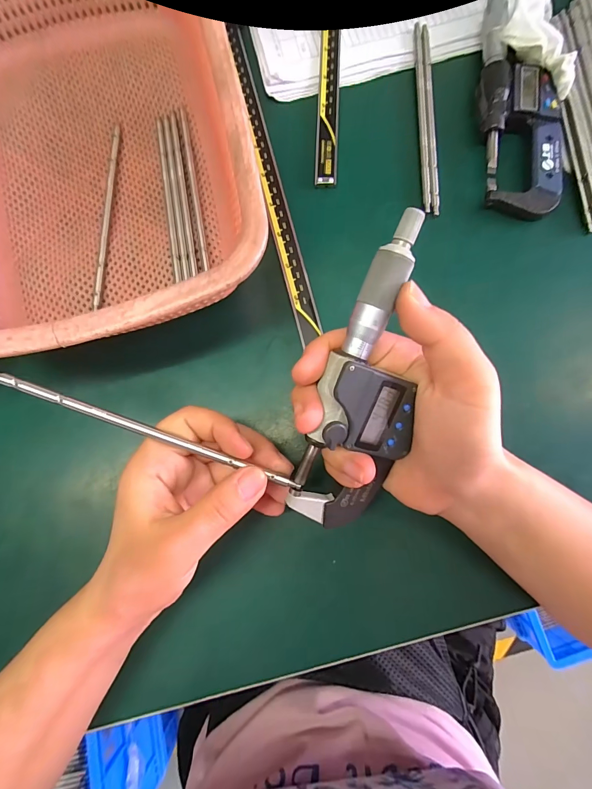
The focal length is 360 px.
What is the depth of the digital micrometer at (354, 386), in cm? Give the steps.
Edge pixels: (421, 209), (334, 527)
Actual size ≈ 16.1 cm
Size in pixels = √((421 − 334)² + (527 − 209)²) = 330 px
Depth = focal length × actual size ÷ size in pixels = 360 × 16.1 ÷ 330 = 17.6 cm
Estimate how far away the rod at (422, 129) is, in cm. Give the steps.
Edge pixels: (416, 23), (427, 213)
Actual size ≈ 14.5 cm
Size in pixels = √((427 − 416)² + (213 − 23)²) = 190 px
Depth = focal length × actual size ÷ size in pixels = 360 × 14.5 ÷ 190 = 27.5 cm
